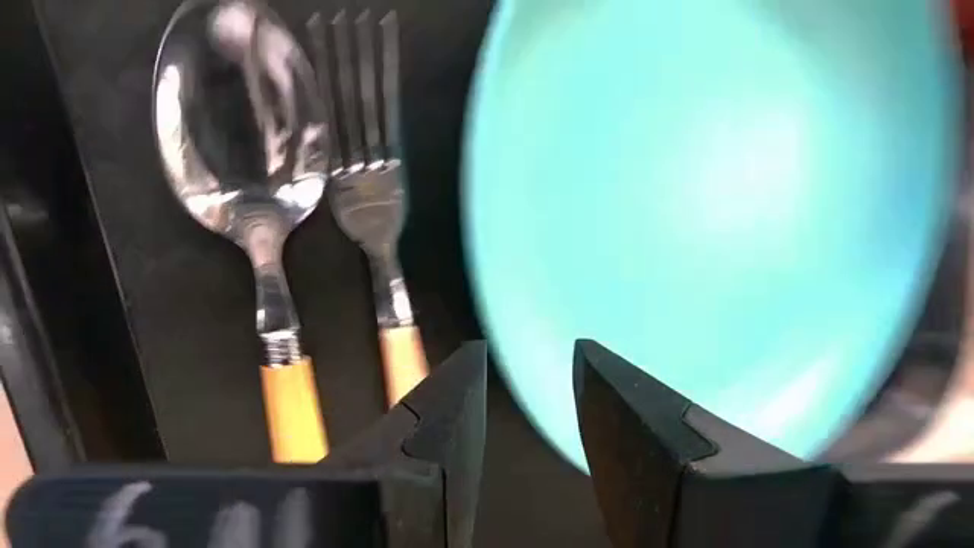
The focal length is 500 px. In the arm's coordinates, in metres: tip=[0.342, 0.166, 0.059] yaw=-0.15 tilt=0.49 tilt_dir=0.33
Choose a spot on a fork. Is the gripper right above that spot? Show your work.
Fork: at (367, 184)
Where the gripper would land: (435, 311)
Gap right in the image ~ -0.023 m
Gap up in the image ~ 0.042 m
Image right, in the arm's axes = (cos(yaw), sin(yaw)) = (cos(-0.15), sin(-0.15)) = (0.989, -0.149)
Image up, in the arm's axes = (-sin(yaw), cos(yaw)) = (0.149, 0.989)
Move = gap right * image right + gap up * image up = -0.023 * (0.989, -0.149) + 0.042 * (0.149, 0.989) = (-0.016, 0.045) m
New position = tip + move = (0.342, 0.166) + (-0.016, 0.045) = (0.326, 0.211) m
Length of the move = sqrt((-0.016)**2 + 0.045**2) = 0.048 m
Lined up (within 0.02 m)? 0.048 >= 0.02, so no
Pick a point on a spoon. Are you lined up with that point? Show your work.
Spoon: at (235, 89)
Where the gripper would land: (435, 311)
Gap right in the image ~ -0.058 m
Gap up in the image ~ 0.068 m
Image right, in the arm's axes = (cos(yaw), sin(yaw)) = (cos(-0.15), sin(-0.15)) = (0.989, -0.149)
Image up, in the arm's axes = (-sin(yaw), cos(yaw)) = (0.149, 0.989)
Move = gap right * image right + gap up * image up = -0.058 * (0.989, -0.149) + 0.068 * (0.149, 0.989) = (-0.047, 0.076) m
New position = tip + move = (0.342, 0.166) + (-0.047, 0.076) = (0.295, 0.242) m
Length of the move = sqrt((-0.047)**2 + 0.076**2) = 0.089 m
Lined up (within 0.02 m)? 0.089 >= 0.02, so no
